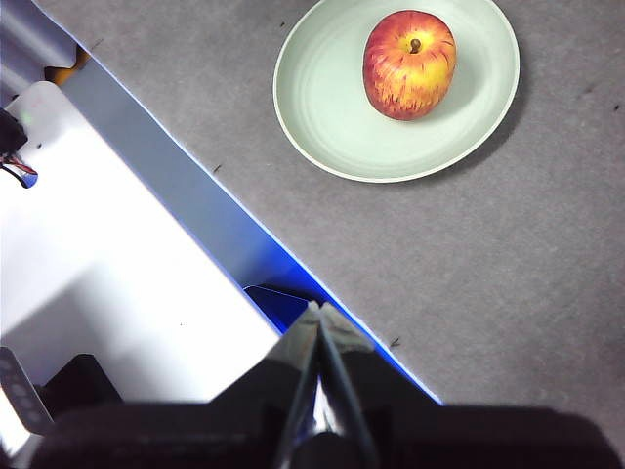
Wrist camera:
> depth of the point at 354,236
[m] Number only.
0.356
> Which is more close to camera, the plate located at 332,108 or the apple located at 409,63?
apple
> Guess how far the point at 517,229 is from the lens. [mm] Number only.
330
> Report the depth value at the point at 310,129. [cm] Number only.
38.4
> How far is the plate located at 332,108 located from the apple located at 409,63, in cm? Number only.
9.7
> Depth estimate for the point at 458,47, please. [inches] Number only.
15.1
